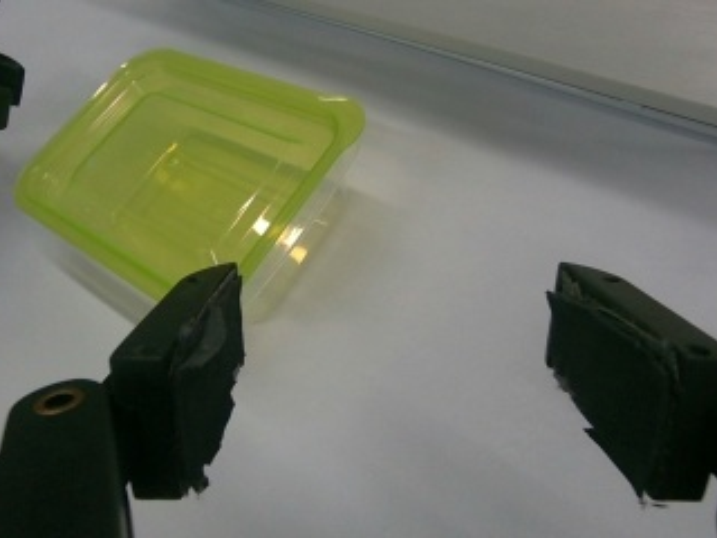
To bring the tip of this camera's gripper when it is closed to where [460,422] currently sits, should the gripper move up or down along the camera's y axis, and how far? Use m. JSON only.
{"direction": "down", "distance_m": 0.052}

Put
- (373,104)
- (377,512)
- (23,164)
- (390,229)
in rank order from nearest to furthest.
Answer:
(377,512)
(390,229)
(373,104)
(23,164)

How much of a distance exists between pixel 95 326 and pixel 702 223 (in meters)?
0.28

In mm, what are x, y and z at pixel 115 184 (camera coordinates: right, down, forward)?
(-126, -44, 251)

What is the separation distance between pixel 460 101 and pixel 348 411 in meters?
0.17

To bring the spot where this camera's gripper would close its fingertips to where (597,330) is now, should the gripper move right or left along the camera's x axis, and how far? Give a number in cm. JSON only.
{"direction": "right", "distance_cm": 3.2}

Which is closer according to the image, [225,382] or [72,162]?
[225,382]

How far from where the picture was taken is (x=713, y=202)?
0.20 meters

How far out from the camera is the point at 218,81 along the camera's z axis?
0.787ft

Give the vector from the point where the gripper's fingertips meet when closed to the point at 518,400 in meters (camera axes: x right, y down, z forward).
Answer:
(0.052, 0.043, 0.072)

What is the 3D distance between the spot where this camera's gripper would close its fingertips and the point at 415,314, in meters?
0.10

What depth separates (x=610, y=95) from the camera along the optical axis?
0.23 metres

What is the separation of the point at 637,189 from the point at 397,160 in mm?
110

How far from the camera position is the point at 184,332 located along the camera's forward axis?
0.07 metres

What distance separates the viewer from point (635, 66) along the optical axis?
0.728 ft

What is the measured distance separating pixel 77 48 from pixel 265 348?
0.31m

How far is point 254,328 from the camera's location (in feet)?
0.74

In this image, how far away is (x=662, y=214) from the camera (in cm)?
20.4

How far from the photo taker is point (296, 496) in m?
0.19

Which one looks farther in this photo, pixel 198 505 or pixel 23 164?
pixel 23 164

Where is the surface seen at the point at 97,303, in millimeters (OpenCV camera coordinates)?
(-137, 18, 253)

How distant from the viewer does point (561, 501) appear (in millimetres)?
166

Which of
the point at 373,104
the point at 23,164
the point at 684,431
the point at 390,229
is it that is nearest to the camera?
the point at 684,431

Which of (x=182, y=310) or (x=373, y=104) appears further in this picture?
(x=373, y=104)

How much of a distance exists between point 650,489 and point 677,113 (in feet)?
0.66

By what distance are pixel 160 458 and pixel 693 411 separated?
7.5cm

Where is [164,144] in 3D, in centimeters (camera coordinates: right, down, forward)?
(-10.4, -6.7, 25.9)
